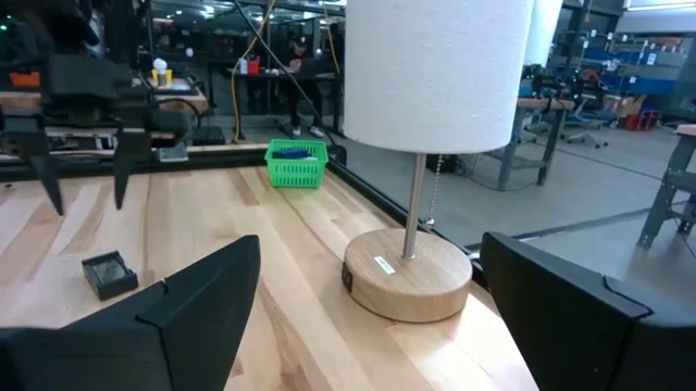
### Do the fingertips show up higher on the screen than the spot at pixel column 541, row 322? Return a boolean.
True.

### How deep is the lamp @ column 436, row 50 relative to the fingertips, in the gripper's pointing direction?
17 centimeters.

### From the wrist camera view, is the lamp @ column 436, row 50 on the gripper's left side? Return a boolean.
false

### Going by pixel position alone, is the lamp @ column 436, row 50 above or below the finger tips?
Above.

